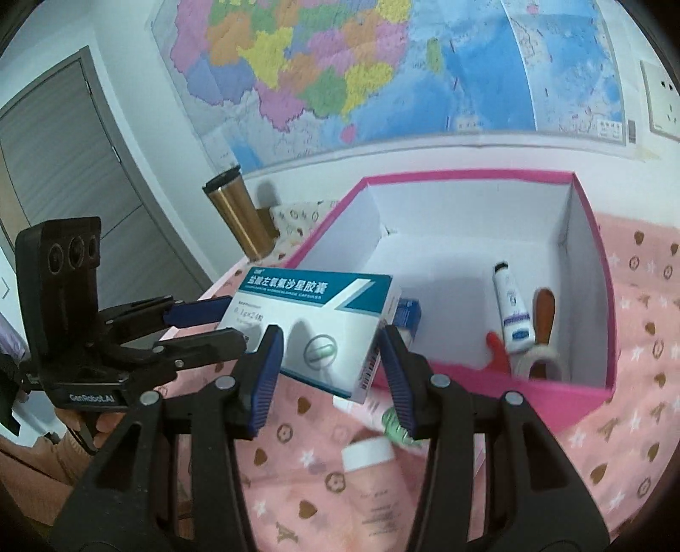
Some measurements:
camera depth of the surface at (x=485, y=163): 27 cm
direct distance the surface at (x=288, y=52)–the surface at (x=351, y=73): 12 cm
the surface at (x=220, y=393) → the surface at (x=485, y=163) length: 35 cm
the surface at (x=415, y=106) camera range: 28 cm
camera-to-surface at (x=351, y=73) distance: 29 cm
sensor-to-surface at (x=518, y=145) distance: 23 cm
